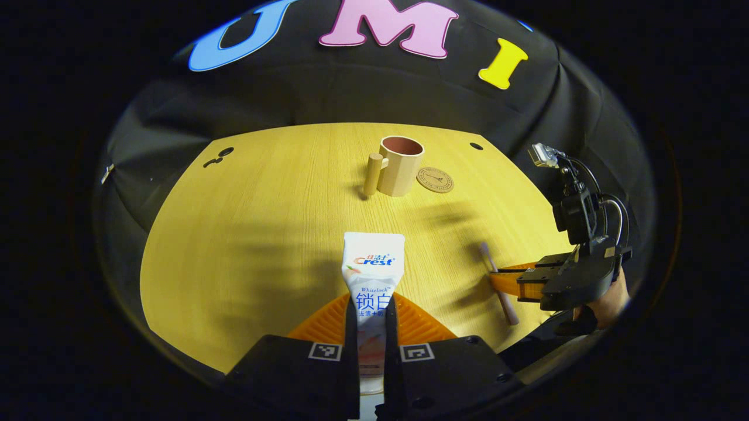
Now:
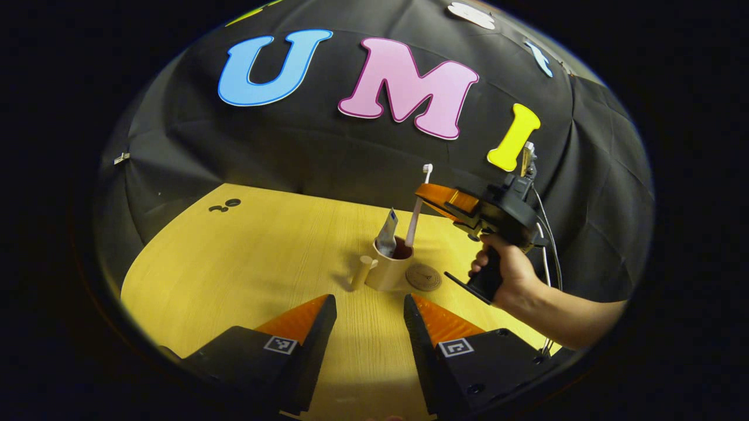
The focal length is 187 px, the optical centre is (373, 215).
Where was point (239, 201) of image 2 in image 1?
[231, 148]
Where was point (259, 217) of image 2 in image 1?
[256, 155]
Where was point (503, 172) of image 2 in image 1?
[497, 90]
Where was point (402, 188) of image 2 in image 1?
[397, 99]
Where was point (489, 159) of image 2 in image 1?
[481, 76]
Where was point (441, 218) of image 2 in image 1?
[440, 129]
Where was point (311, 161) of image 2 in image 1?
[298, 91]
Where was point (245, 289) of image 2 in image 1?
[256, 222]
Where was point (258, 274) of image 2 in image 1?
[266, 203]
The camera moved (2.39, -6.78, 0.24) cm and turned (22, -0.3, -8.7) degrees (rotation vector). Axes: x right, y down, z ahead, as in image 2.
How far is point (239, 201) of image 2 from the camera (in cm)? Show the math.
In image 1: (231, 148)
Lens distortion: too large to triangulate
Estimated depth ≈ 48.5 cm
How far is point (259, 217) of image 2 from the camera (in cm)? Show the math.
In image 1: (256, 155)
Lens distortion: too large to triangulate
Estimated depth ≈ 45.2 cm
